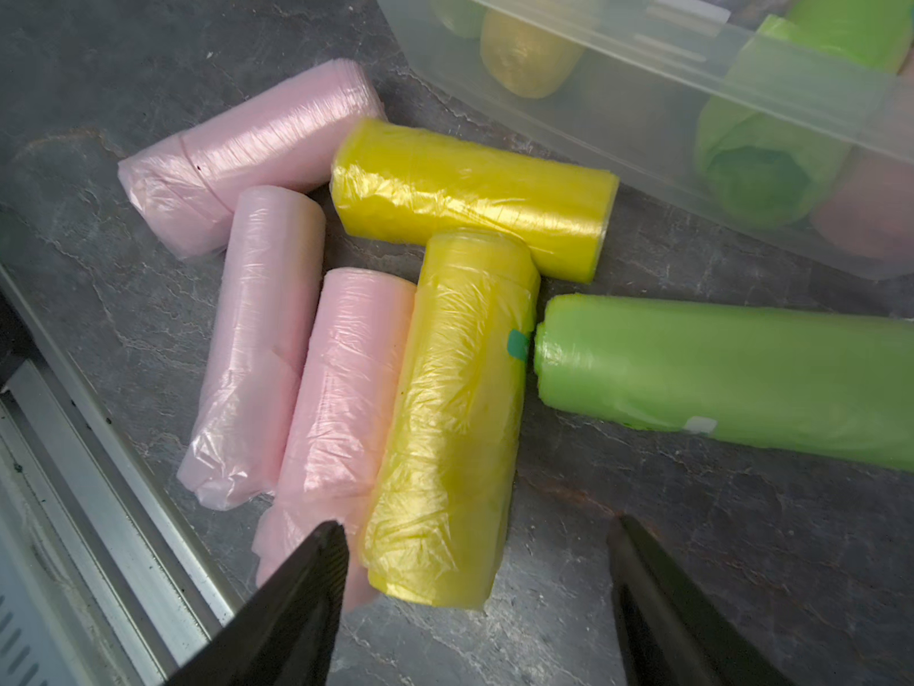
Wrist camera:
If this photo were flipped top-to-bottom, would the green roll at (x=752, y=379) be to the right or left of the yellow roll at (x=456, y=415)?
[A] left [B] right
B
Which of the two gets the larger horizontal pixel coordinate, the yellow roll at (x=456, y=415) or the green roll at (x=752, y=379)?
[A] the green roll [B] the yellow roll
A
From the camera's view, which way should the gripper move to reach the pink roll at (x=343, y=403): left or right?
[A] left [B] right
A
